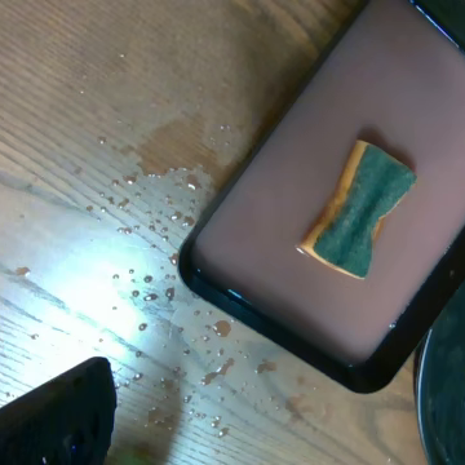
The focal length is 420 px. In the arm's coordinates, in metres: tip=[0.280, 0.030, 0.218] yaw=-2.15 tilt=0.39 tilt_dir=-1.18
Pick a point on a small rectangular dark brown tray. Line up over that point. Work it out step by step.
Small rectangular dark brown tray: pixel (269, 194)
Going straight down, the gripper lands at: (226, 237)
Error right in the picture ≈ 0.033 m
Error up in the picture ≈ 0.031 m
Picture right, in the arm's axes = (cos(yaw), sin(yaw)) = (cos(-2.15), sin(-2.15)) = (-0.547, -0.837)
Picture up, in the arm's axes = (-sin(yaw), cos(yaw)) = (0.837, -0.547)
Move = error right × picture right + error up × picture up = 0.033 × (-0.547, -0.837) + 0.031 × (0.837, -0.547) = (0.008, -0.045) m
Goal = tip + move = (0.280, 0.030) + (0.008, -0.045) = (0.288, -0.015) m
Length of the move = √(0.008² + (-0.045)²) = 0.046 m
Already lined up (within 0.02 m)? 0.046 ≥ 0.02, so no
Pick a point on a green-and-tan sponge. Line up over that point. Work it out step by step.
Green-and-tan sponge: pixel (361, 209)
Going straight down, the gripper lands at: (226, 237)
Error right in the picture ≈ 0.098 m
Error up in the picture ≈ 0.021 m
Picture right, in the arm's axes = (cos(yaw), sin(yaw)) = (cos(-2.15), sin(-2.15)) = (-0.547, -0.837)
Picture up, in the arm's axes = (-sin(yaw), cos(yaw)) = (0.837, -0.547)
Move = error right × picture right + error up × picture up = 0.098 × (-0.547, -0.837) + 0.021 × (0.837, -0.547) = (-0.036, -0.094) m
Goal = tip + move = (0.280, 0.030) + (-0.036, -0.094) = (0.244, -0.064) m
Length of the move = √((-0.036)² + (-0.094)²) = 0.101 m
Already lined up (within 0.02 m)? 0.101 ≥ 0.02, so no
